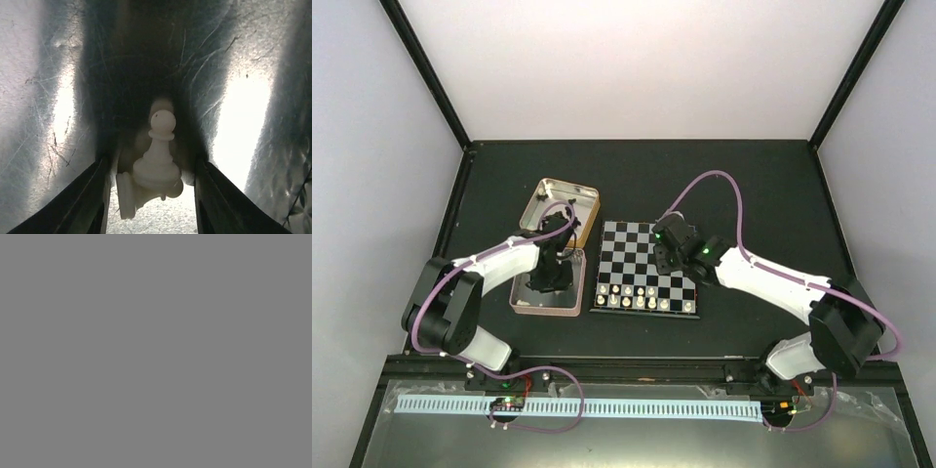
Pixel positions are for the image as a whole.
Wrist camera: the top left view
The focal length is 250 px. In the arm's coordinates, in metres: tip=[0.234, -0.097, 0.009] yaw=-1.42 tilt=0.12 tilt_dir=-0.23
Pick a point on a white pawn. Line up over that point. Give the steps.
White pawn: at (160, 151)
Spot straight below the gripper: (153, 175)
Gap right in the image ≈ 0.002 m
Gap up in the image ≈ 0.013 m
Image right, in the arm's axes = (cos(yaw), sin(yaw)) = (cos(-1.42), sin(-1.42)) = (0.150, -0.989)
Image up, in the arm's axes = (-sin(yaw), cos(yaw)) = (0.989, 0.150)
Move = gap right × image right + gap up × image up = 0.002 × (0.150, -0.989) + 0.013 × (0.989, 0.150) = (0.013, 0.000) m
Target = tip + move = (0.234, -0.097) + (0.013, 0.000) = (0.247, -0.097) m
Length of the move = √(0.013² + 0.000²) = 0.013 m
Already lined up (within 0.02 m)? 0.013 < 0.02, so yes
